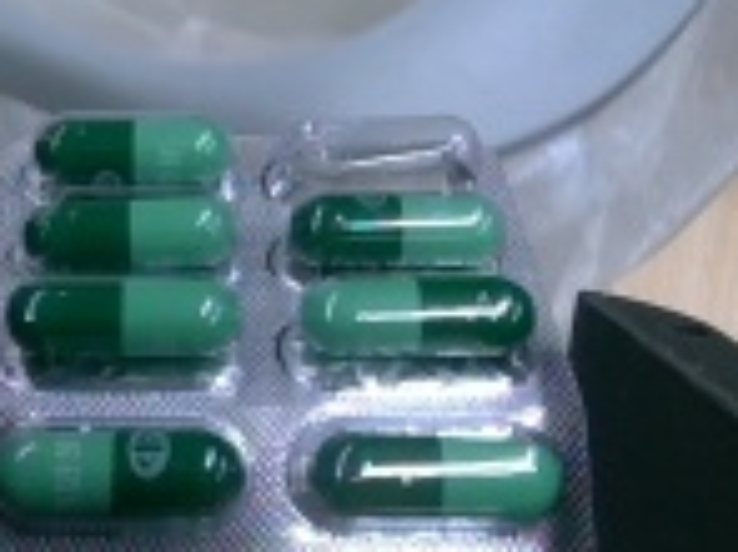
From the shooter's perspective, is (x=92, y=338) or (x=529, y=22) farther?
(x=529, y=22)

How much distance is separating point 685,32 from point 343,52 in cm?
6.2

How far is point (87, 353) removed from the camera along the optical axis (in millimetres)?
83

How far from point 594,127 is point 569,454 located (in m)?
0.111

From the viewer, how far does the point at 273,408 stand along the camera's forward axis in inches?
3.39

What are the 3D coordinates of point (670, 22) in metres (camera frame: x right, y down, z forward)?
(0.049, -0.043, 0.197)

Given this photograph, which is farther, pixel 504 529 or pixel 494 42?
pixel 494 42

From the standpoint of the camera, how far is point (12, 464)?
0.251 feet

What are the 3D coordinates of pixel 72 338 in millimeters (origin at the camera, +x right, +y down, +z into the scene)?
(-23, 5, 83)

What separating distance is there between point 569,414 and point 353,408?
1.8 centimetres

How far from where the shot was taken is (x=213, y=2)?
325 millimetres

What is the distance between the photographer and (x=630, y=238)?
0.222 m

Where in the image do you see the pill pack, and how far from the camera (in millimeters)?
(268, 499), 82 millimeters

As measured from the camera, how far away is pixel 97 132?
0.321 ft

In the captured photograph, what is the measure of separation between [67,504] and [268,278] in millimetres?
27

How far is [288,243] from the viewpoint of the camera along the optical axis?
0.095m

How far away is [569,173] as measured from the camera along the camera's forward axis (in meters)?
0.191
